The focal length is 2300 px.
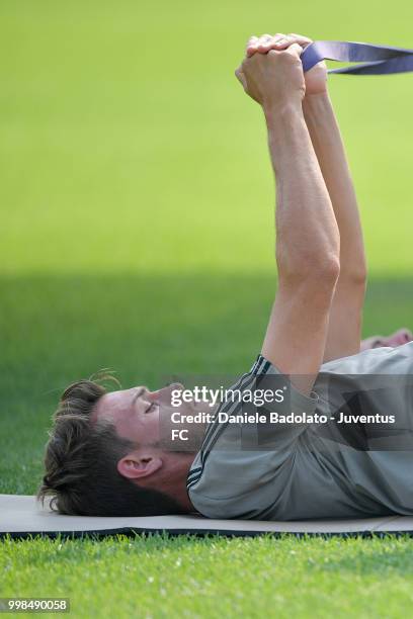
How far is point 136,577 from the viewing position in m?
6.55

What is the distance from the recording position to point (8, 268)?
27.1 meters

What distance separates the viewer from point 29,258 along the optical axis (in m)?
28.6

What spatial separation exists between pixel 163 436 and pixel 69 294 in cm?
1578

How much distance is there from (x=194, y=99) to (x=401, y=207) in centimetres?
1223

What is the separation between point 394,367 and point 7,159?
1302 inches

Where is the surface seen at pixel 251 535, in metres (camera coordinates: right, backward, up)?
(0.14, -7.34, -0.72)

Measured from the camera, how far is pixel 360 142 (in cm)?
4150

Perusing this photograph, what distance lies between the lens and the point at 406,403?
7738 mm

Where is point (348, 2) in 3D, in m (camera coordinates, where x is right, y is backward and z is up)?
(3.55, -57.37, 7.67)

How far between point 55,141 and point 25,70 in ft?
26.0

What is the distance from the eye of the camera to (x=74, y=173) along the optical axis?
3928cm

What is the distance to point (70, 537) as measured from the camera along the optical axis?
7543 millimetres

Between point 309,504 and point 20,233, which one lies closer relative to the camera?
point 309,504

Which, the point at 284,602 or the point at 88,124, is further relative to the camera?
the point at 88,124

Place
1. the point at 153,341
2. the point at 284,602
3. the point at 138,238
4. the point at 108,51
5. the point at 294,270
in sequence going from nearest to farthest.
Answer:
the point at 284,602 → the point at 294,270 → the point at 153,341 → the point at 138,238 → the point at 108,51

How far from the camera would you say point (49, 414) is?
523 inches

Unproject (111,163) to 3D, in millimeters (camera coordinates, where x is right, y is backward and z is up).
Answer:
(-1671, -40562, 2583)

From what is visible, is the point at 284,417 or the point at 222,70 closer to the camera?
the point at 284,417

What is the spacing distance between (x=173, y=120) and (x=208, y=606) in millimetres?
39398

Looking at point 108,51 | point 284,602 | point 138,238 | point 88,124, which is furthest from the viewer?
point 108,51

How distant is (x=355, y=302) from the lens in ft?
30.6

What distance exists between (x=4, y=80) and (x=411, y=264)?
2295cm
